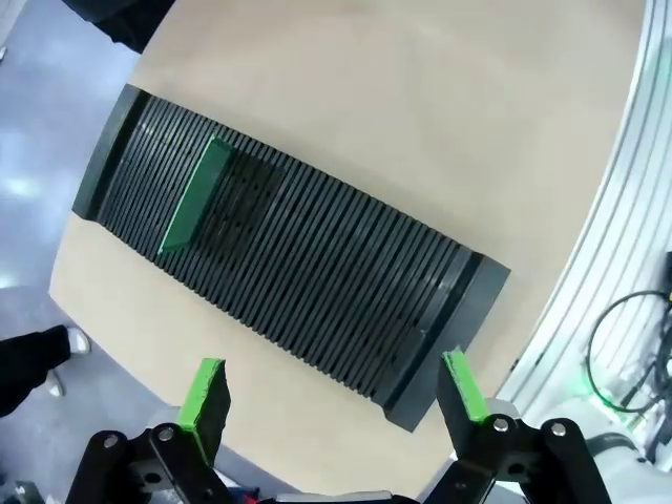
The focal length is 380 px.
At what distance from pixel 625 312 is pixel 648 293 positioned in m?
0.05

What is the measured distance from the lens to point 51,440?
5.170 ft

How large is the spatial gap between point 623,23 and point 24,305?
2.57 m

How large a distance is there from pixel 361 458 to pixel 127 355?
325 millimetres

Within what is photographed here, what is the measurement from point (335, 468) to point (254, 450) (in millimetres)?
100

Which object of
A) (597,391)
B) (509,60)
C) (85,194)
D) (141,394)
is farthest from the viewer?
(141,394)

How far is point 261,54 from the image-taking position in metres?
0.40

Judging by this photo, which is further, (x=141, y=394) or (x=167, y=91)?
(x=141, y=394)

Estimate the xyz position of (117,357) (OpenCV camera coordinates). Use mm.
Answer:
(-299, 136, 450)

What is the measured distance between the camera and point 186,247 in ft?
1.31

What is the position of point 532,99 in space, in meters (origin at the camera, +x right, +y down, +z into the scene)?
(0.213, -0.171, 0.350)

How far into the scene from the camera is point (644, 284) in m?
0.45

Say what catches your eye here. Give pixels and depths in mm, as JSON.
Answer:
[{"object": "black slotted rack", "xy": [316, 272], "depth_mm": 372}, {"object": "PCB", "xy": [193, 195], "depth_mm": 349}]

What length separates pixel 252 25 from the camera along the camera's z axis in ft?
1.33

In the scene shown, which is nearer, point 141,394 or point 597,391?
point 597,391

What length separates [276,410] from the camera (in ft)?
1.30

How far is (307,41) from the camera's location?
1.290 feet

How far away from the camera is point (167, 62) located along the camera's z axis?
42.8 centimetres
